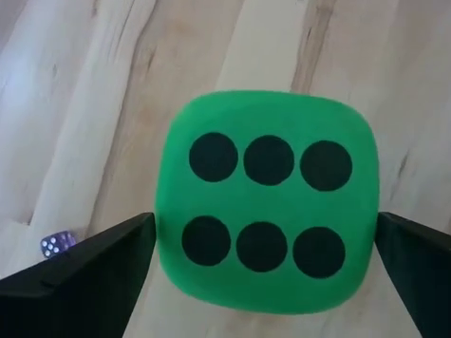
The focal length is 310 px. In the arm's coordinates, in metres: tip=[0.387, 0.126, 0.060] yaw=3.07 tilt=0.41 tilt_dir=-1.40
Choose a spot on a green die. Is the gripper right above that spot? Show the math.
Green die: pixel (268, 198)
Where the gripper would land: (266, 223)
Error right in the image: about 0.001 m
Error up in the image: about 0.009 m
Image right, in the arm's axes = (cos(yaw), sin(yaw)) = (cos(3.07), sin(3.07)) = (-0.997, 0.072)
Image up, in the arm's axes = (-sin(yaw), cos(yaw)) = (-0.072, -0.997)
Move = error right * image right + error up * image up = 0.001 * (-0.997, 0.072) + 0.009 * (-0.072, -0.997) = (-0.002, -0.009) m
Target = tip + move = (0.387, 0.126) + (-0.002, -0.009) = (0.385, 0.117) m
Distance to move = sqrt((-0.002)^2 + (-0.009)^2) = 0.009 m
Lined up (within 0.02 m)? 0.009 < 0.02, so yes
